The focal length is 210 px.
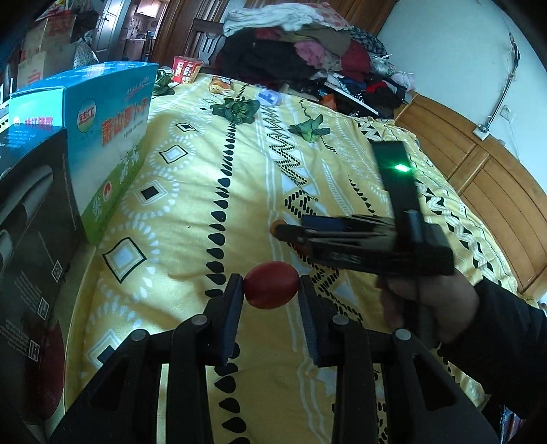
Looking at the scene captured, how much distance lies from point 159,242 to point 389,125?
1.144m

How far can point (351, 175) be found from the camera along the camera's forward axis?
0.500 meters

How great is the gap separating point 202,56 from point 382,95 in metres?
1.424

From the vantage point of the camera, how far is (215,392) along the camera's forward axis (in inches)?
4.49

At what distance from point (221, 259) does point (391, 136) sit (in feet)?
3.243

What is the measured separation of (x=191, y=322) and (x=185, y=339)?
0.41 inches

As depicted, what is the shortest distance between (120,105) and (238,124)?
15.63 inches

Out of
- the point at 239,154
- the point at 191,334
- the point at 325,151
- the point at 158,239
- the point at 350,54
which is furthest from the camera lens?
the point at 350,54

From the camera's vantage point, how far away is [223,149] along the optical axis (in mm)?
346

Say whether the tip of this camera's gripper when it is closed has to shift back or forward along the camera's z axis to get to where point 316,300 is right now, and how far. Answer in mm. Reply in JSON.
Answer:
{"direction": "back", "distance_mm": 37}

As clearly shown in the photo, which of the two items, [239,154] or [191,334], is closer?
[191,334]

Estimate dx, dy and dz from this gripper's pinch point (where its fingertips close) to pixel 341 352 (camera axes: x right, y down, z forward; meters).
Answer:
(0.025, 0.011, -0.067)

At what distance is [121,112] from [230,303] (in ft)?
0.634

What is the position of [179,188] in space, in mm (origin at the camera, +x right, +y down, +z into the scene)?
(-115, -48, 238)

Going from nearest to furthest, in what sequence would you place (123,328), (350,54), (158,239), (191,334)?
1. (191,334)
2. (123,328)
3. (158,239)
4. (350,54)

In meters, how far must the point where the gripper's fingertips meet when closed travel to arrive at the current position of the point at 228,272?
0.075

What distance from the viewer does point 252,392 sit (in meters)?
0.123

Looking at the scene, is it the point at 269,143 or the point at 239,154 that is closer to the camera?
the point at 239,154

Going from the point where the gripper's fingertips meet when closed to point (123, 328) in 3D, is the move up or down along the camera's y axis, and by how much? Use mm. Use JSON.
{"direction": "down", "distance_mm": 41}

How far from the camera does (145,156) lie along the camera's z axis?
10.40 inches

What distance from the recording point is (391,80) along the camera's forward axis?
99.4cm

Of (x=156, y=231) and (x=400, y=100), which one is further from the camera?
(x=400, y=100)

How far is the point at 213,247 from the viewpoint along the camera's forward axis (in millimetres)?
207

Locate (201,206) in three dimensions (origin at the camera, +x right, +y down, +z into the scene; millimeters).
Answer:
(-83, -25, 233)

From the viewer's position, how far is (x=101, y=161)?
131 millimetres

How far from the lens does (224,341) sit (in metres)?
0.069

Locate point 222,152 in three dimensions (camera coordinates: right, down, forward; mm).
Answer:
(-87, -130, 339)
